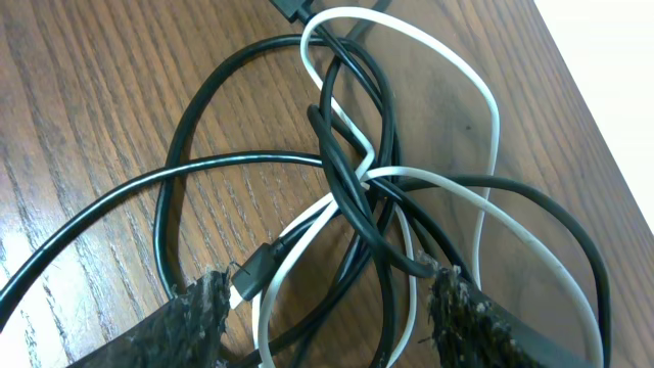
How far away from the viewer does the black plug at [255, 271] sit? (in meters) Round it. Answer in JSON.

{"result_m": 0.13}

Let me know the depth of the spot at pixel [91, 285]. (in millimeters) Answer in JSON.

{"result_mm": 124}

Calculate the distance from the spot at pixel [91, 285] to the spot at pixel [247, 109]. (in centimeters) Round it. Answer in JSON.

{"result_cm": 9}

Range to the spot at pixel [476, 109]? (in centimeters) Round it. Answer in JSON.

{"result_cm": 19}

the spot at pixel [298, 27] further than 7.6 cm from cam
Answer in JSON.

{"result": true}

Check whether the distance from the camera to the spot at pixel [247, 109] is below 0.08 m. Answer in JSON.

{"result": false}

